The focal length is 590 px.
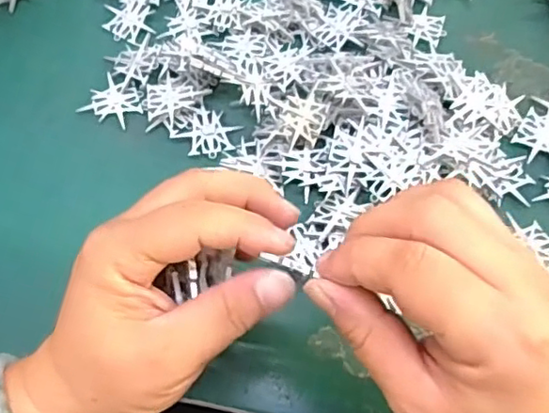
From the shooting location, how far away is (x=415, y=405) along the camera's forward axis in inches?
8.25

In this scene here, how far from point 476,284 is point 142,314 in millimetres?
118

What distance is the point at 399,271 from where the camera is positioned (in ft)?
0.635

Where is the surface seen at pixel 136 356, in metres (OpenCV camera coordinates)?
(-0.051, 0.054, 0.219)

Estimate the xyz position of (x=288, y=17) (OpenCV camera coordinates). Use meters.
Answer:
(0.009, -0.124, 0.382)

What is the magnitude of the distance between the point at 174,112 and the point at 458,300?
221 mm

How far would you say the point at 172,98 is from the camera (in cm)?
35.5

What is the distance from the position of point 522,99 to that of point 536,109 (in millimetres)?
11

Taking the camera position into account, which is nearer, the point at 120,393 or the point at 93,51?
the point at 120,393

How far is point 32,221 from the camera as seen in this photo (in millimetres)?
337

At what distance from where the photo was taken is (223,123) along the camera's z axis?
36.0 cm

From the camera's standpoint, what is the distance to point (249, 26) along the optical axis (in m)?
0.380

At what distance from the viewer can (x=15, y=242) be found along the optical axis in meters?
0.332

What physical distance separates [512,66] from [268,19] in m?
0.161

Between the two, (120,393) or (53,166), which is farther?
(53,166)

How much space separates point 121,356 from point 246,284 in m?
0.053

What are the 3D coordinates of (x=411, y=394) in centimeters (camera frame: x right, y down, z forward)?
(4.6, 6.3, 21.0)

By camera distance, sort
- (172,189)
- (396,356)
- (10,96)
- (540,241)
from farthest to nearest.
(10,96)
(540,241)
(172,189)
(396,356)

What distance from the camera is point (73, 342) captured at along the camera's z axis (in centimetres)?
22.3

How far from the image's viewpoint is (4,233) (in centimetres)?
33.2

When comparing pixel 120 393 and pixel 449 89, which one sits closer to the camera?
pixel 120 393

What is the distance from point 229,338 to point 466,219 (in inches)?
3.76

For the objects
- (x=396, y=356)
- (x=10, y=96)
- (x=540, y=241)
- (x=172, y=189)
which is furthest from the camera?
(x=10, y=96)
